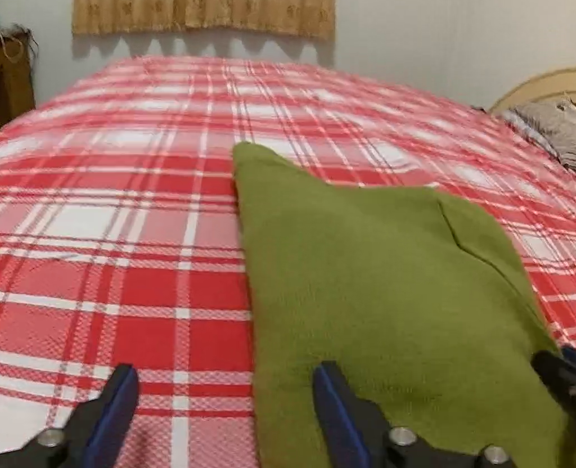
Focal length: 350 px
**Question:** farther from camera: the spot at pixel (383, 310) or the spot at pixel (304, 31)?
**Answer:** The spot at pixel (304, 31).

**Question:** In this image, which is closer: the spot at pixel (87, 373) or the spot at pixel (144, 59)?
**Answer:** The spot at pixel (87, 373).

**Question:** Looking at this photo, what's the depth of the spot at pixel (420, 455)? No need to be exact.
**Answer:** Approximately 7 centimeters.

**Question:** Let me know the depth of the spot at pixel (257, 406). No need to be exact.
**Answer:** Approximately 12 centimeters.

